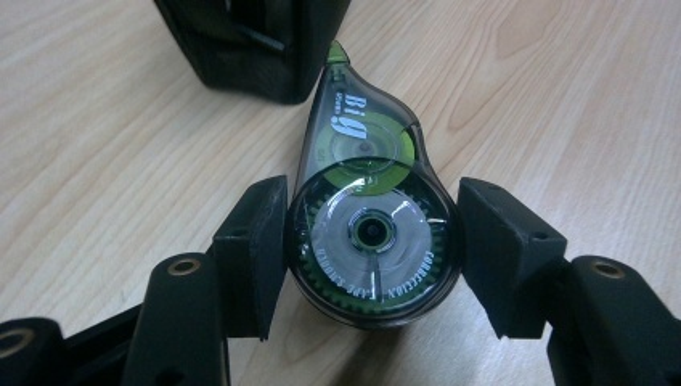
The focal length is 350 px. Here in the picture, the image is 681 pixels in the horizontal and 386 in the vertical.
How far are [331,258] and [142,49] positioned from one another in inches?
6.44

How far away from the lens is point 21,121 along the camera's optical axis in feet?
0.518

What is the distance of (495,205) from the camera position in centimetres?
8.6

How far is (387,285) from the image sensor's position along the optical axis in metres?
0.089

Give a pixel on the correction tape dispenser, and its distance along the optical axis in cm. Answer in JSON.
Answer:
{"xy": [365, 209], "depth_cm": 9.4}

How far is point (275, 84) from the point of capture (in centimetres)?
15.4

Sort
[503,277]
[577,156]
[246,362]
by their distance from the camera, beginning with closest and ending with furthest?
[503,277] → [246,362] → [577,156]

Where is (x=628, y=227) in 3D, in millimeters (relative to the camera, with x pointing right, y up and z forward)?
(116, -14, 139)

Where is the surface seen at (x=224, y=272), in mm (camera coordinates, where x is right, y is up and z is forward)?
(-25, -17, 73)

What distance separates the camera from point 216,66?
0.152m

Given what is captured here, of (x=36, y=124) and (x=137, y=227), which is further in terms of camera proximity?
(x=36, y=124)

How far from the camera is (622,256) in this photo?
0.133 metres

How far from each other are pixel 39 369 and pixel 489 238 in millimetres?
89

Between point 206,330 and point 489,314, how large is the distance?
66 millimetres

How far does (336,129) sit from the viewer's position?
0.374ft

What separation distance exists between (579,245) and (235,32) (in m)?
0.155

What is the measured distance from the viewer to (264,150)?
15.2 centimetres

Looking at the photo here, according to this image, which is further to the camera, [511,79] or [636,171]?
[511,79]

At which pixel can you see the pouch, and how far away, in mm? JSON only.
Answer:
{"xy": [257, 44], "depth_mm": 132}
